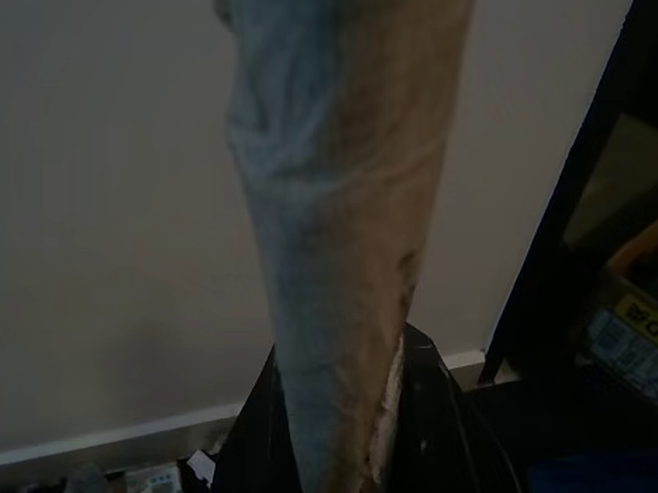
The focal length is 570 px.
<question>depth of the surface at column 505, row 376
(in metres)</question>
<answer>approximately 0.796 m</answer>
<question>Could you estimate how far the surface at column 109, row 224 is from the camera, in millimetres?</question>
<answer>approximately 414 mm</answer>
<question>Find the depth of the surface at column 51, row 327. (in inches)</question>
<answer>approximately 18.8 in</answer>
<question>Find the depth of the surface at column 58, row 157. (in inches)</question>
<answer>approximately 14.4 in</answer>
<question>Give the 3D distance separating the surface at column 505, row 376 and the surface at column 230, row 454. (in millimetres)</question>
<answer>approximately 791 mm</answer>
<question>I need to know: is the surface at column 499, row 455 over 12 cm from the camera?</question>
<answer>no</answer>
